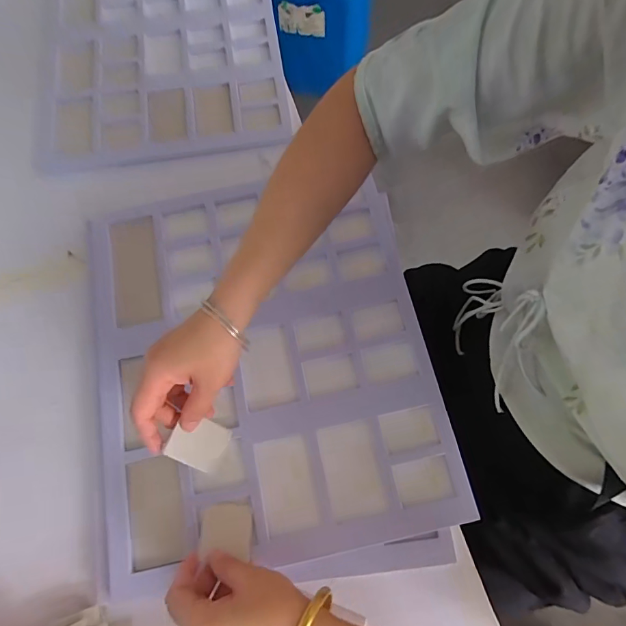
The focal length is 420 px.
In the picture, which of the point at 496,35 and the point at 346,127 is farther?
the point at 346,127

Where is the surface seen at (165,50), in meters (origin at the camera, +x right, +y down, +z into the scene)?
(-0.224, -0.395, 0.663)

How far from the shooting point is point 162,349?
0.339 meters

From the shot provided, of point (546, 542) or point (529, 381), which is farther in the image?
point (546, 542)

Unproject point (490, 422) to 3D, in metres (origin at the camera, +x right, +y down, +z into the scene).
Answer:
(0.201, 0.125, 0.463)

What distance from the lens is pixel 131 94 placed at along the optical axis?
623mm

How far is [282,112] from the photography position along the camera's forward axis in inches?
23.51

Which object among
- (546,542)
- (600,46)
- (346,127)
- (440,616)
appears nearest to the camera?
(600,46)

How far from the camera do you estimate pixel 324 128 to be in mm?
336

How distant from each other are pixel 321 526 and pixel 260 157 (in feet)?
1.543

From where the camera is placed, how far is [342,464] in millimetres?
413

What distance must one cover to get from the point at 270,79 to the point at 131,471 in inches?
21.47

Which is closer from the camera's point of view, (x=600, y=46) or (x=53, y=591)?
(x=600, y=46)

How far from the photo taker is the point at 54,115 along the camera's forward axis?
0.627 m

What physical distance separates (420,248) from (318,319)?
0.240 m

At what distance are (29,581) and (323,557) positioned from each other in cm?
30.0

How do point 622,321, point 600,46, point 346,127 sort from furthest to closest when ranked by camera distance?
point 346,127 > point 622,321 > point 600,46

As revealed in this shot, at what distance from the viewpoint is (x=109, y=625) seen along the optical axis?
1.269ft

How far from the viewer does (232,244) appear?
19.72 inches

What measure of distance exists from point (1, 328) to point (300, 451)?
38.9 centimetres

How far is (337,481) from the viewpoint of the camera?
0.408 meters

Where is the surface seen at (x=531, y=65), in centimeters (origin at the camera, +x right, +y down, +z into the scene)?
(12.5, -14.0, 24.4)

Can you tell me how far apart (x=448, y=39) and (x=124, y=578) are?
508 millimetres
